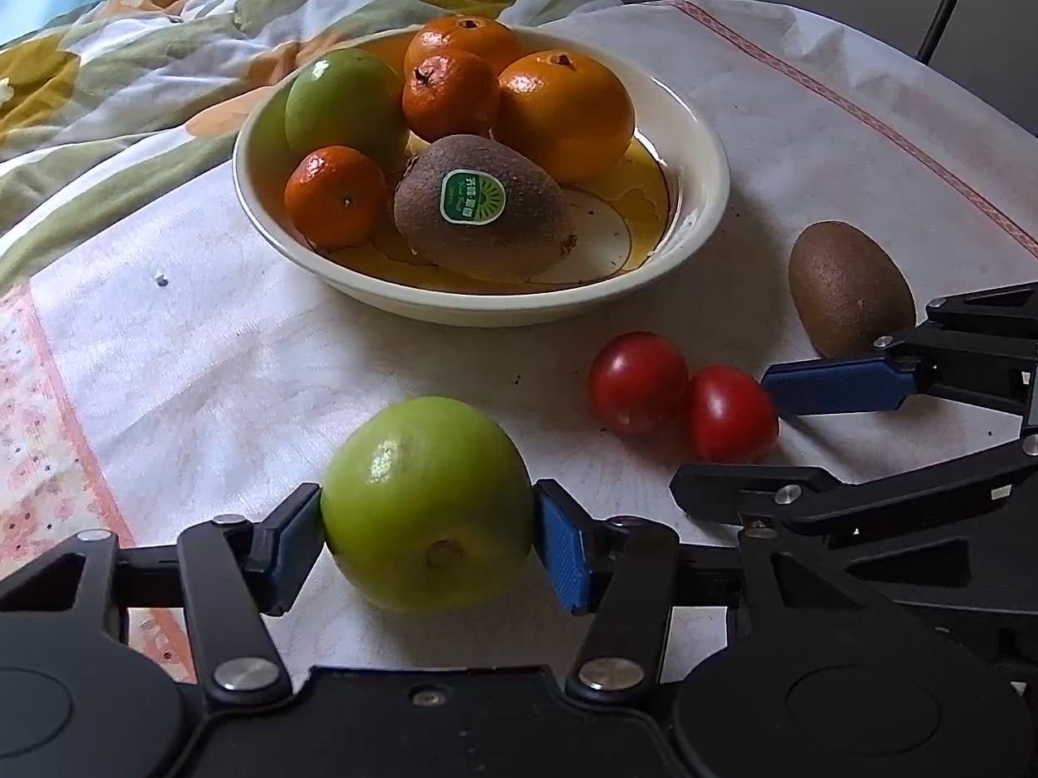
To widen the gap between the small red round fruit located at (638, 374) and the small green round apple-like fruit located at (427, 508) by nudging only the small green round apple-like fruit located at (427, 508), which side of the small green round apple-like fruit located at (427, 508) do you touch, right or left, in the camera's view?
A. left B. right
Answer: B
If you cropped inward from the right edge of this photo, which would be cut off first, the small green round apple-like fruit located at (427, 508) or the small red round fruit located at (638, 374)?
A. the small green round apple-like fruit B. the small red round fruit
Answer: B
